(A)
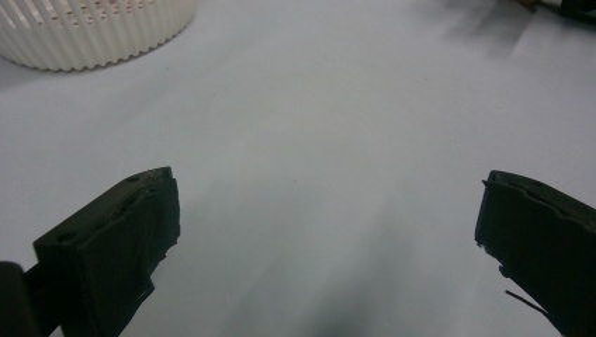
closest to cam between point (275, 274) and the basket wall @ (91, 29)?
point (275, 274)
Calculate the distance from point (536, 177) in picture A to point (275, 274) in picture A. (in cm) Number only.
17.0
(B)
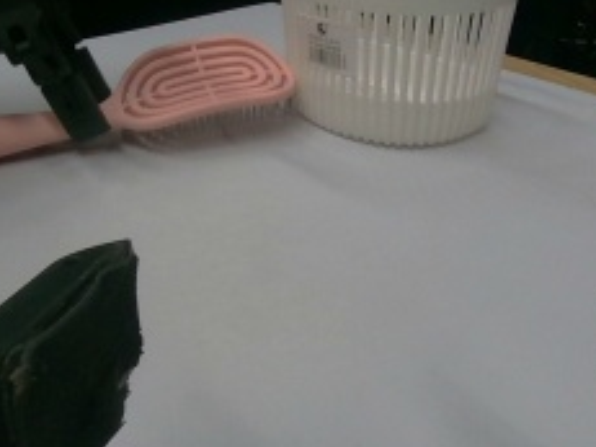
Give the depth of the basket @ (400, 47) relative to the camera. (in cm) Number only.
32.0
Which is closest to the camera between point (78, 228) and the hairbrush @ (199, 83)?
point (78, 228)
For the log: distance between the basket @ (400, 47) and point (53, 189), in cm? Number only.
21.5
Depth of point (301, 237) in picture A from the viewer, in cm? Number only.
14.8
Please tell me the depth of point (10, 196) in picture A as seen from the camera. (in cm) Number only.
14.6
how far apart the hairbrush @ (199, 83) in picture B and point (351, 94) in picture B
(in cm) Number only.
9.8
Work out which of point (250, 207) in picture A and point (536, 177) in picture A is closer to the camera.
point (250, 207) in picture A
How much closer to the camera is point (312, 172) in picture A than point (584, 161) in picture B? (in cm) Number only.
16.8
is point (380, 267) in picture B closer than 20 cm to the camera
No.
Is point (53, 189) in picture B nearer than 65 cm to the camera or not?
Yes.
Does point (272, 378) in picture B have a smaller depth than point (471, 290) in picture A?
No.
